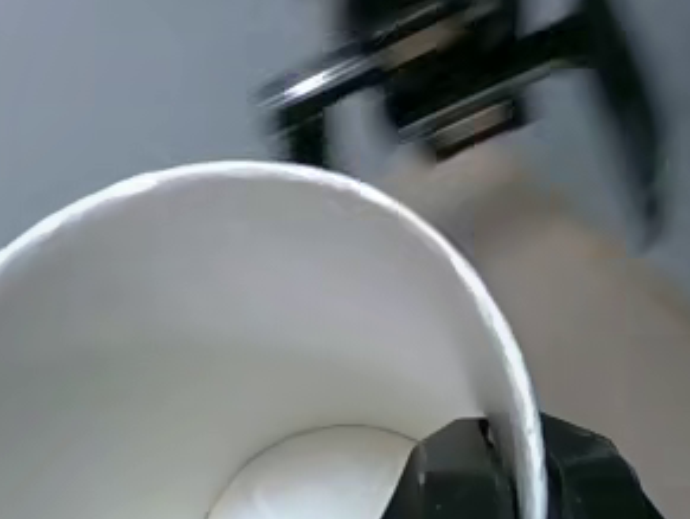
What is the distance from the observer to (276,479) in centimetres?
14.7

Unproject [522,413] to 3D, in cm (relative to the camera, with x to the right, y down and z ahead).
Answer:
(1.5, 1.3, 7.8)

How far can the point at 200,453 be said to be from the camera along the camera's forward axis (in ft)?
0.48

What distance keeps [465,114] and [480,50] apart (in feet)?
0.07

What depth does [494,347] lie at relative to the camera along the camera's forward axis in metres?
0.08

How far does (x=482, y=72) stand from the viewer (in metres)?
0.29

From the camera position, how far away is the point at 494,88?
0.29 m

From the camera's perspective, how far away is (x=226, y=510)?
0.15m

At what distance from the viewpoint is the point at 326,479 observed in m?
0.14

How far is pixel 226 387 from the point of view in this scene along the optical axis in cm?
14.1

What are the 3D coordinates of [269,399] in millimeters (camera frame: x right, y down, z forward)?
(-12, 22, 145)

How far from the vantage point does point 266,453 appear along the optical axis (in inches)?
5.92

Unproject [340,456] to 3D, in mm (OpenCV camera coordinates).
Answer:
(-1, 31, 144)
